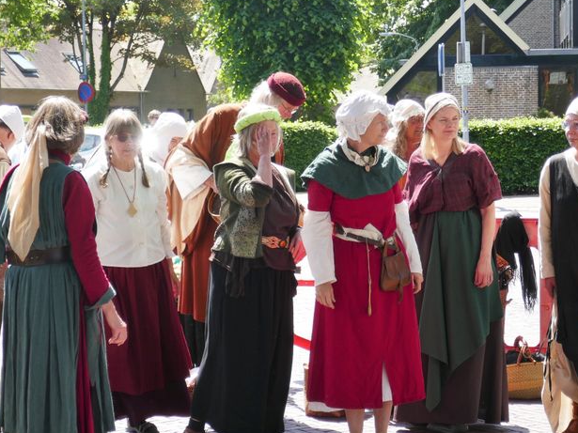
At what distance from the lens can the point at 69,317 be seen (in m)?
5.13

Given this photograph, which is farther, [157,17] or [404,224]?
[157,17]

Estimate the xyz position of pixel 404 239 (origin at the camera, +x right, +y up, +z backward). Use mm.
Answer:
(640, -125, -6317)

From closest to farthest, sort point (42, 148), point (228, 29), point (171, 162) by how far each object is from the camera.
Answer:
1. point (42, 148)
2. point (171, 162)
3. point (228, 29)

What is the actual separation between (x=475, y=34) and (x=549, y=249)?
106ft

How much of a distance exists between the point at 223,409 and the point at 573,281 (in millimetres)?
2159

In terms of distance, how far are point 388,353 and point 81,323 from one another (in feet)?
6.05

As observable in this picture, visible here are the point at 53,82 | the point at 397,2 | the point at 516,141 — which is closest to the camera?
the point at 516,141

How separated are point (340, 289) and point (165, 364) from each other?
1333mm

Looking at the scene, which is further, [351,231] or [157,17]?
[157,17]

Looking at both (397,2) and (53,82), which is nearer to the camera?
(397,2)

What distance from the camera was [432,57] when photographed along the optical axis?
124ft

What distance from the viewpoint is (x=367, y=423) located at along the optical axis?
295 inches

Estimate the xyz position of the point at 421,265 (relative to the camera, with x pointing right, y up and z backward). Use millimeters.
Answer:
(773, -285, -6652)

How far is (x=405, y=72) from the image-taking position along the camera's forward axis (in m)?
37.9

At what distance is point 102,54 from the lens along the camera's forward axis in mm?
60278

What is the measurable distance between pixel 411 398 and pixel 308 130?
2701 cm

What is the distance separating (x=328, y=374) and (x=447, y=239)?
4.18ft

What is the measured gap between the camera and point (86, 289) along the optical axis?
16.7ft

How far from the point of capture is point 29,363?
512cm

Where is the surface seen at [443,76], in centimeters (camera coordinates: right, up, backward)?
(468, 425, -3467)

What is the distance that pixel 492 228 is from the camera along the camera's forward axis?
22.8 ft

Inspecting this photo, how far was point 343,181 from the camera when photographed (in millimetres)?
6164
